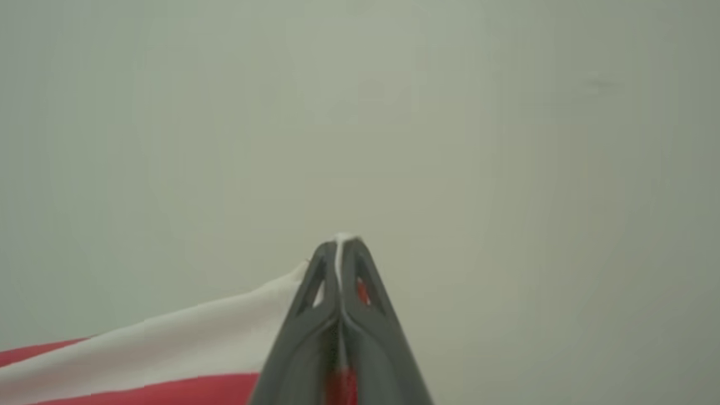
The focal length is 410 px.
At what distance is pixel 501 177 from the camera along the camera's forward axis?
43.3 centimetres

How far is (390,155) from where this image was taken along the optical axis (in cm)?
46.2

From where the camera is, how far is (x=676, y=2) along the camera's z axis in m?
0.412

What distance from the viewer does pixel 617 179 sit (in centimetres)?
40.8

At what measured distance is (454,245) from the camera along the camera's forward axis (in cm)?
44.8

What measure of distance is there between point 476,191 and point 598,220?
124 millimetres

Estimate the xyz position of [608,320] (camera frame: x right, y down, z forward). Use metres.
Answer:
(0.262, 0.123, 0.416)

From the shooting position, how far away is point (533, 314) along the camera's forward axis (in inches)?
17.28

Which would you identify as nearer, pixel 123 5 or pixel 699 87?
pixel 699 87

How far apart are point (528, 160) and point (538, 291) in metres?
0.139

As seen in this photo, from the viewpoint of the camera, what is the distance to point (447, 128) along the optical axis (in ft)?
1.466

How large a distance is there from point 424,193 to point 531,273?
5.63 inches

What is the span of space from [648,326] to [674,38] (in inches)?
11.32

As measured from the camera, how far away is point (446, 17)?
45.9 cm

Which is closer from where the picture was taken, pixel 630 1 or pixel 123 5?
pixel 630 1

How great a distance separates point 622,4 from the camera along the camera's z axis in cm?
42.2

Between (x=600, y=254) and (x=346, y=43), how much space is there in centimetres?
35.9

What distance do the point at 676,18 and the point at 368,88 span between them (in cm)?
31.2

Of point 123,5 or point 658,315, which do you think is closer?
point 658,315

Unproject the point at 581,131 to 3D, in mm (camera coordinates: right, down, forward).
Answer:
(223, -71, 418)

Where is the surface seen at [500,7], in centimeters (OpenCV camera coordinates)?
(14.8, -20.3, 44.7)
